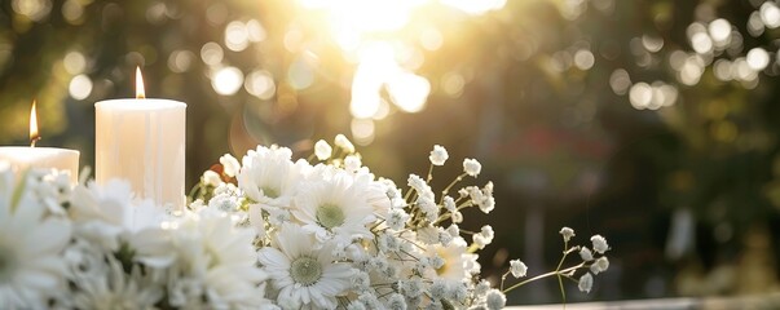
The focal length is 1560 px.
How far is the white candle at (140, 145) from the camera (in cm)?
106.2
